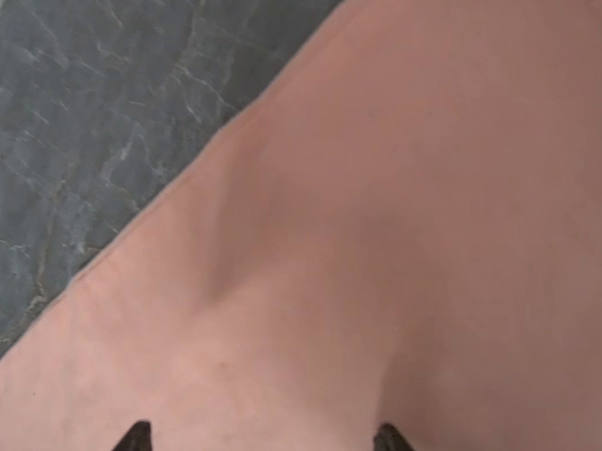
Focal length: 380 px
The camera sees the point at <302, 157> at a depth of 10.9 centimeters.
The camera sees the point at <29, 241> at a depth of 16.0 centimeters.
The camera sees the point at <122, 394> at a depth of 14.4 centimeters.
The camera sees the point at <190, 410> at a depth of 13.2 centimeters.
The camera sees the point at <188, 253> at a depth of 12.7 centimeters.
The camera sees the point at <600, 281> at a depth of 8.7 centimeters.
